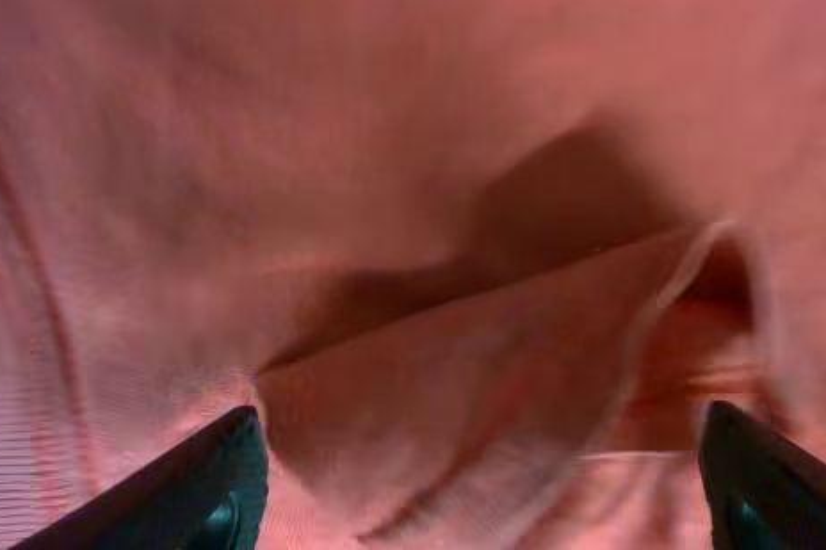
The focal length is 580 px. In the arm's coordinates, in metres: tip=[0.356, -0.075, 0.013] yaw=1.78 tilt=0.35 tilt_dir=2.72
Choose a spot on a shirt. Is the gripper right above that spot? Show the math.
Shirt: pixel (504, 356)
Spot straight below the gripper: (460, 379)
Offset right in the image ~ 0.009 m
Offset up in the image ~ 0.004 m
Image right, in the arm's axes = (cos(yaw), sin(yaw)) = (cos(1.78), sin(1.78)) = (-0.208, 0.978)
Image up, in the arm's axes = (-sin(yaw), cos(yaw)) = (-0.978, -0.208)
Move = offset right * image right + offset up * image up = 0.009 * (-0.208, 0.978) + 0.004 * (-0.978, -0.208) = (-0.006, 0.008) m
Target = tip + move = (0.356, -0.075) + (-0.006, 0.008) = (0.350, -0.067) m
Distance to move = sqrt((-0.006)**2 + 0.008**2) = 0.010 m
Lined up (within 0.02 m)? 0.010 < 0.02, so yes
